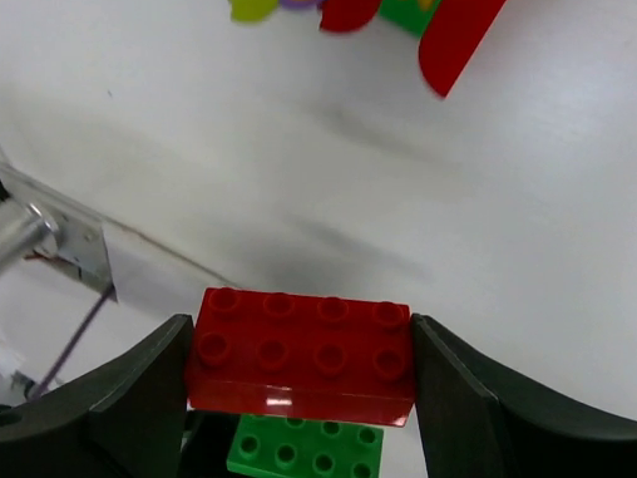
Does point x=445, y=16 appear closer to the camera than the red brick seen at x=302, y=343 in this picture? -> No.
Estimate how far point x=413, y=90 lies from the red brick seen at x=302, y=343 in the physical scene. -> 143 millimetres.
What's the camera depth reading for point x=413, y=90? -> 230 millimetres.
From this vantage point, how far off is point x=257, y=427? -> 217 millimetres.
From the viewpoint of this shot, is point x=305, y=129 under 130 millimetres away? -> No.
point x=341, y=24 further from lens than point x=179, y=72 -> No.
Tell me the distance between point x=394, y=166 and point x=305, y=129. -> 53 millimetres.
